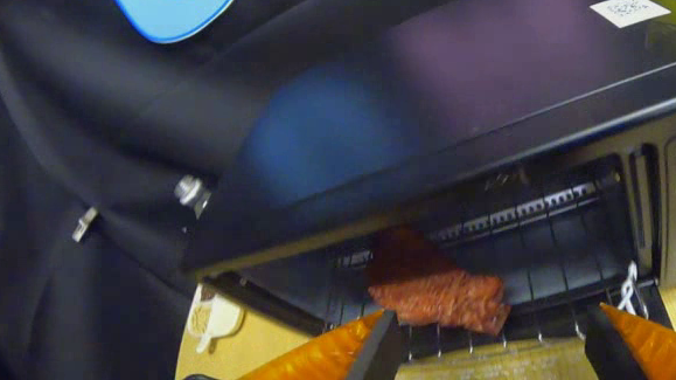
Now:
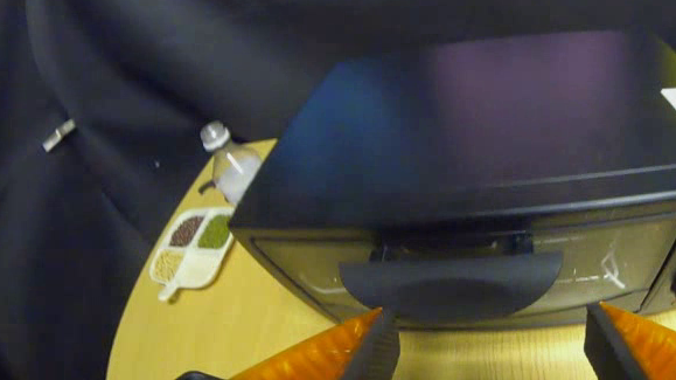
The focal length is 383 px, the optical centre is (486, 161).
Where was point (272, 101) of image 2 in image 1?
hidden
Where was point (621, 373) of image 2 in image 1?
on the gripper
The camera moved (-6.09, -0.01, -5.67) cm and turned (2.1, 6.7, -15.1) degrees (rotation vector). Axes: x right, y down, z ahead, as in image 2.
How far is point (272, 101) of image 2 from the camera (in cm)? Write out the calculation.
Match in image 1: hidden, so can't triangulate
Depth ≈ 70.3 cm
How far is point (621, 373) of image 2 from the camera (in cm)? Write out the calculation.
Match in image 1: it moves with the camera, so can't triangulate
Depth ≈ 9.4 cm
